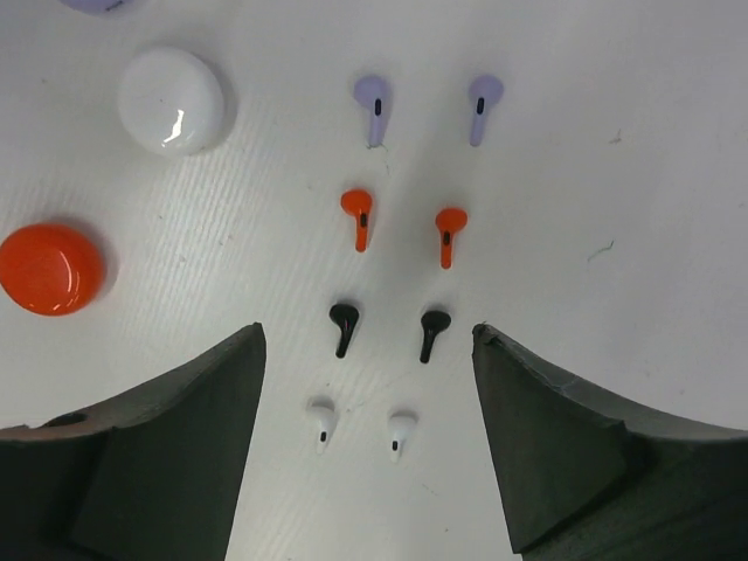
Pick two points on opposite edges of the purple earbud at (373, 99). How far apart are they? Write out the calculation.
True span ~ 2.8 cm
Opposite edges: (366, 76), (384, 133)
Span in the image = sqrt((384 - 366)**2 + (133 - 76)**2) = 60 px
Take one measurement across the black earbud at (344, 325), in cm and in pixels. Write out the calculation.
True span ~ 3.0 cm
Opposite edges: (344, 304), (344, 355)
Span in the image = 355 - 304 = 51 px
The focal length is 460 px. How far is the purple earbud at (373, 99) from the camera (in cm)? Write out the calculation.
Depth = focal length * true span / span in the image = 460 * 2.8 / 60 = 21.5 cm
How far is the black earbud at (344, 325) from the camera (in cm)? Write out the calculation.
Depth = focal length * true span / span in the image = 460 * 3.0 / 51 = 27.1 cm
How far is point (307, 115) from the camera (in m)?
0.23
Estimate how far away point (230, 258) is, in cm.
24.7
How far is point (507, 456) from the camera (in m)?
0.12
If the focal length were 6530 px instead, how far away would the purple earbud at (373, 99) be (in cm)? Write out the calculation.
Depth = focal length * true span / span in the image = 6530 * 2.8 / 60 = 304.7 cm
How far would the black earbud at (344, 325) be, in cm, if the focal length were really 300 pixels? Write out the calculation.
Depth = focal length * true span / span in the image = 300 * 3.0 / 51 = 17.6 cm
